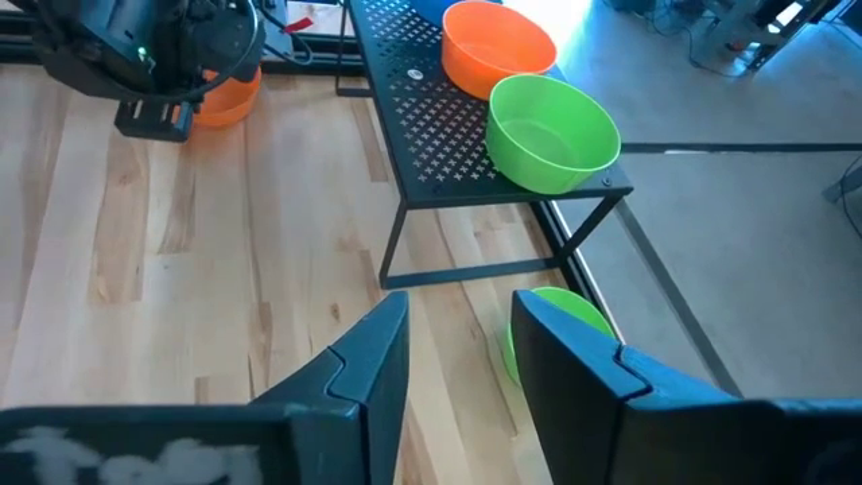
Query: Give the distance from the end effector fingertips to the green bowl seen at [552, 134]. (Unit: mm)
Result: around 355 mm
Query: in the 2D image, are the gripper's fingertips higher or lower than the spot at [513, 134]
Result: lower
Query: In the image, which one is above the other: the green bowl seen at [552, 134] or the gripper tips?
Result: the green bowl seen at [552, 134]
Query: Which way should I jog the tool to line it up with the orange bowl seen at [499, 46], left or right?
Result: right
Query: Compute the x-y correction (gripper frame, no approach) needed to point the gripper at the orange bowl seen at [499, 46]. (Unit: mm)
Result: right by 63 mm, up by 84 mm
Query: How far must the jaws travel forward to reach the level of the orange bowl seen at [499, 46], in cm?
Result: around 41.2 cm
